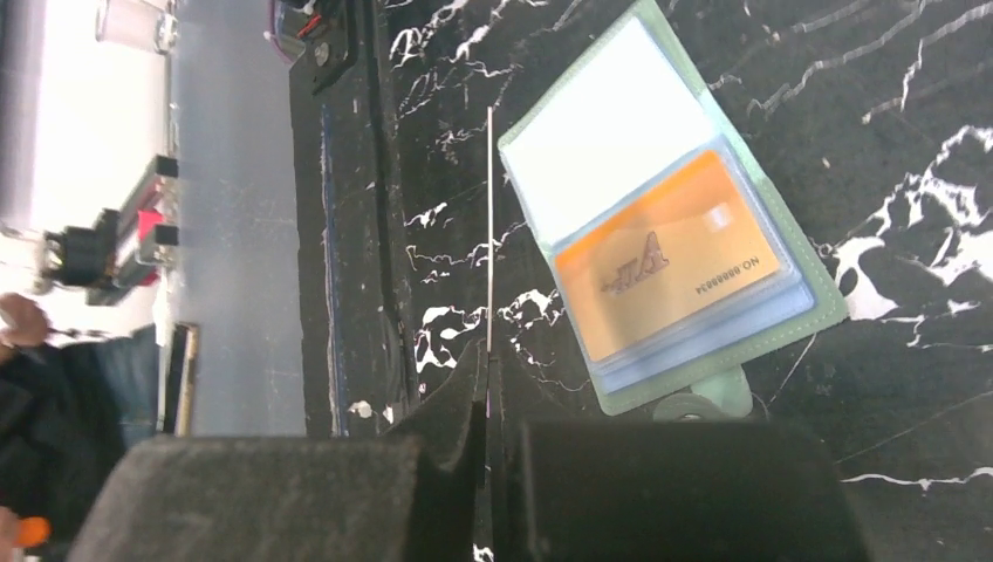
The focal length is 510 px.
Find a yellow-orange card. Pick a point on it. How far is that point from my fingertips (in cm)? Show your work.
Where the fingertips would meet: pixel (491, 351), depth ≈ 14.9 cm
Yellow-orange card: pixel (677, 252), depth ≈ 20.0 cm
Ahead = object depth - fingertip depth = 20.0 - 14.9 = 5.1 cm
Right of the fingertips ≈ 7.3 cm
Down from the fingertips ≈ -3.2 cm
Straight-line distance = sqrt(ahead^2 + right^2 + down^2) = sqrt(5.1^2 + 7.3^2 + (-3.2)^2) = 9.5 cm
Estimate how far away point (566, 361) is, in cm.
24.8
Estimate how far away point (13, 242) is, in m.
0.870
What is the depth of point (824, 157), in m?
0.178
